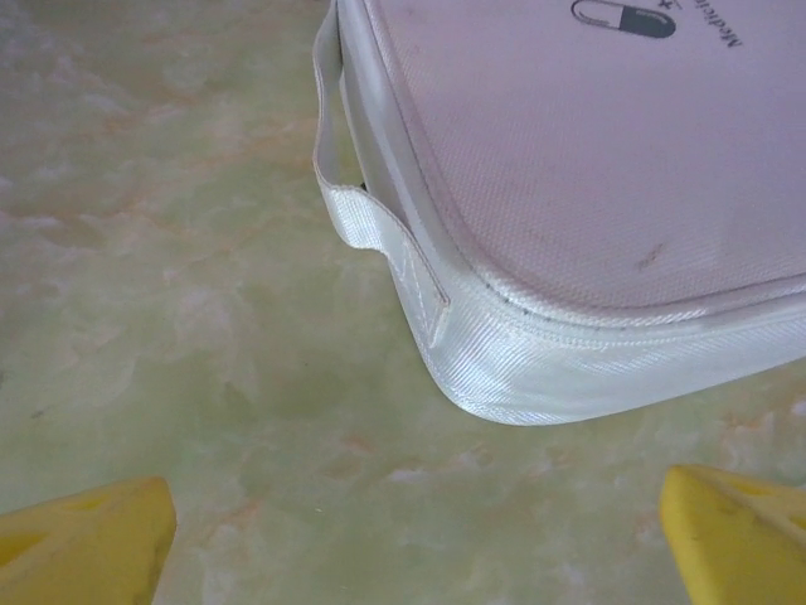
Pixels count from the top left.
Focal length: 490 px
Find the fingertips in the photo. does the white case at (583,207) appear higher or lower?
Higher
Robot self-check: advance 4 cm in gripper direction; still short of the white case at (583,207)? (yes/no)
Yes
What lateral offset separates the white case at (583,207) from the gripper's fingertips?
Right by 4.7 cm
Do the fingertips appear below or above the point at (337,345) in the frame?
Below
